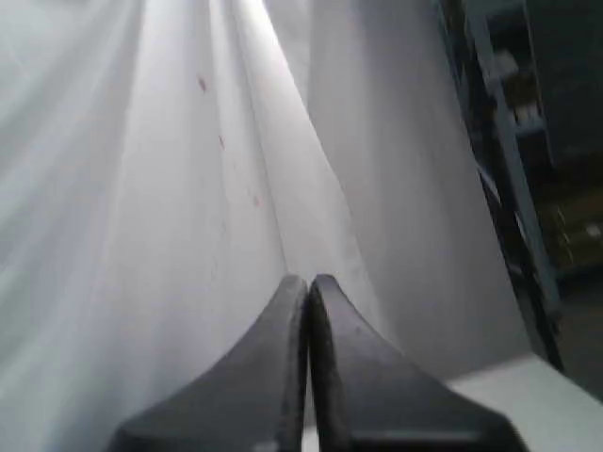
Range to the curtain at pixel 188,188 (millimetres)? I'd estimate 923 millimetres.
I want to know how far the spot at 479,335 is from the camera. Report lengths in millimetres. 950 millimetres or so.
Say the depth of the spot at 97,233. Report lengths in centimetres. About 89.9 centimetres from the camera.
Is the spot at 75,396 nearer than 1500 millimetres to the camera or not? yes
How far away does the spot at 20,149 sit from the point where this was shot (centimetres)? It's roughly 88.4 centimetres from the lens.
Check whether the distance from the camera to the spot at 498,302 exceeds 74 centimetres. yes
